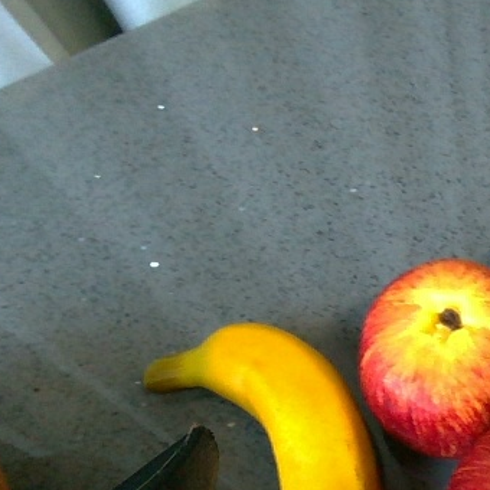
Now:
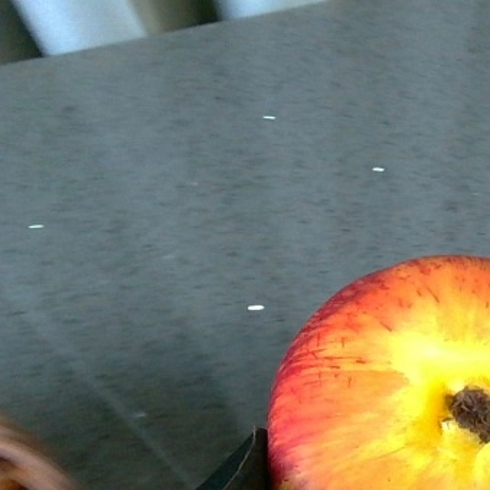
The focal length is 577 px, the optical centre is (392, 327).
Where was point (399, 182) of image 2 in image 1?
[274, 135]
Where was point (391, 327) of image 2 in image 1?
moved
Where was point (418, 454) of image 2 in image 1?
moved
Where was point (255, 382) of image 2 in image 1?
[155, 323]
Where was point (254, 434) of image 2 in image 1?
on the gripper
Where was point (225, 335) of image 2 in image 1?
[129, 291]
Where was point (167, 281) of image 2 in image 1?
[81, 259]
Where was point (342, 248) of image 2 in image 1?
[225, 201]
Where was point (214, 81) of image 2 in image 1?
[113, 88]
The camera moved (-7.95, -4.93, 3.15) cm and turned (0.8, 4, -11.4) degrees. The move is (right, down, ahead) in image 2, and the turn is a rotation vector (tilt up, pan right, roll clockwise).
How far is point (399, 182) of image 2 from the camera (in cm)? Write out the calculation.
Match in image 1: (274, 135)
Lens distortion: small
Corrected for the turn = (274, 135) rotated by (-0.8, -4, 11.4) degrees = (273, 117)
Parallax in x = 273 - 399 = -126 px
Pixels from centre = 273 - 392 = -119 px
Depth = (focal length * move right - pixels from centre * move ahead) / parallax = (577 * (-7.95) - (-119) * 3.15) / (-126) = (-4587.15 - (-374.85)) / (-126) = -4212.3 / (-126) = 33.4 cm
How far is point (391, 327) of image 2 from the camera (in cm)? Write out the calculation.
Match in image 1: it moved, so can't triangulate
Estimated depth ≈ 8.8 cm
